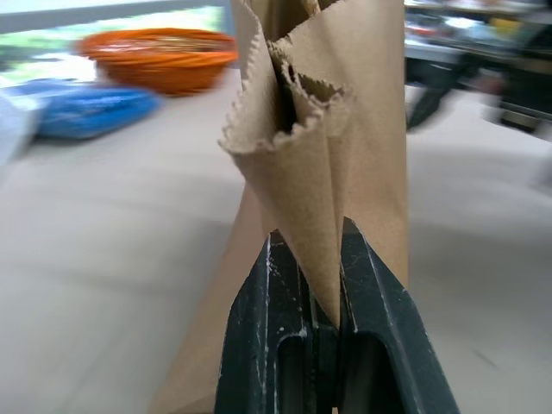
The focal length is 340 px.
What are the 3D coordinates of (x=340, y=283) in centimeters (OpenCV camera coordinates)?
(1.2, 1.4, 6.4)

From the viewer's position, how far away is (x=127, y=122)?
1.423 feet

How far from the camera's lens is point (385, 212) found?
119mm

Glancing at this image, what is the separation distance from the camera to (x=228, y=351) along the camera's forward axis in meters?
0.056

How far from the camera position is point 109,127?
16.18 inches

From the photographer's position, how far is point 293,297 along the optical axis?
0.198ft

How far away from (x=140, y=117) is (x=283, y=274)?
44.5 centimetres

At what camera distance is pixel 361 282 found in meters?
0.064

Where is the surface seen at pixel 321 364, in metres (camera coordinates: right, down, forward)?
(0.008, 0.028, 0.060)

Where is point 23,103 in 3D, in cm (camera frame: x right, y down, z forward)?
(-27.1, -11.1, 35.8)

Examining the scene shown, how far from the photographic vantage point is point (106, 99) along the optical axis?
407 mm

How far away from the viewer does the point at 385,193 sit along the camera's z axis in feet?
0.386

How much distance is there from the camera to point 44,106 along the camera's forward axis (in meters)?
0.376
